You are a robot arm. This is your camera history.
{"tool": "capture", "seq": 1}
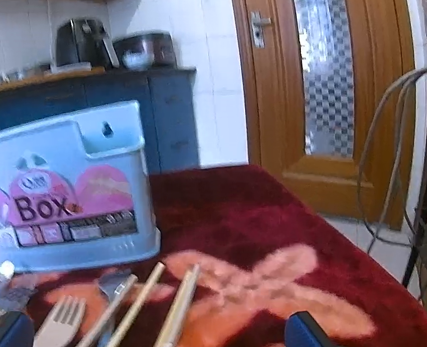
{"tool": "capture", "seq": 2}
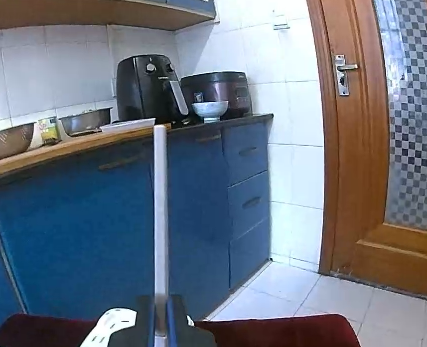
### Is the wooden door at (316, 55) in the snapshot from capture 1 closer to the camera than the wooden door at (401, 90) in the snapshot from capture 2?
No

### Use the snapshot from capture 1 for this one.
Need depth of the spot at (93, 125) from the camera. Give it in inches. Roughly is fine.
12in

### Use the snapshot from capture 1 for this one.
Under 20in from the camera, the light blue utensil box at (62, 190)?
Yes

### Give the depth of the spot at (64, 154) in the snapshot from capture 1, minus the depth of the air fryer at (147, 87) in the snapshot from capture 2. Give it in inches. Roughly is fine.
-35in

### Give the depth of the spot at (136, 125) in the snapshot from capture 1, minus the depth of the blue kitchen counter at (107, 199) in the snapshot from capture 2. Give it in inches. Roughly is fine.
-19in

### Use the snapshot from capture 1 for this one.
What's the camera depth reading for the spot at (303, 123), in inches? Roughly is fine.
59in

